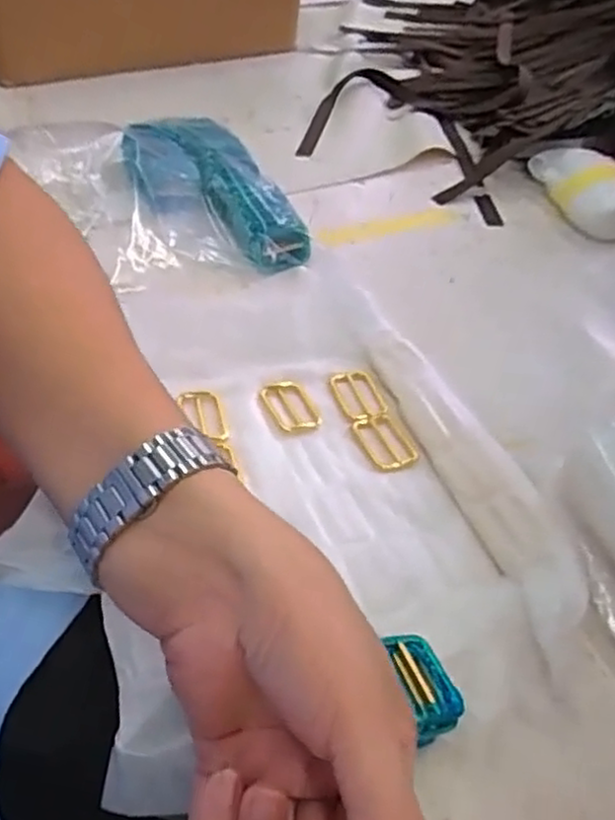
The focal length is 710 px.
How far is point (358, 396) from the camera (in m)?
0.48
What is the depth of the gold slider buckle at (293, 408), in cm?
47.2
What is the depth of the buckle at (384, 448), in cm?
45.6
